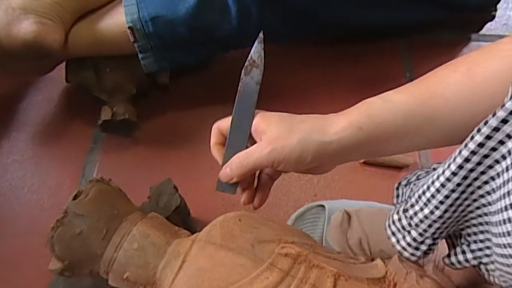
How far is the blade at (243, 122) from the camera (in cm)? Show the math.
Endpoints: (261, 31), (225, 193)
True span ≈ 15.4 cm
Span in the image = sqrt((261 - 225)^2 + (193 - 31)^2) = 166 px
Focal length ≈ 360 px
Distance from the camera = focal length * true span / span in the image = 360 * 15.4 / 166 = 33.4 cm
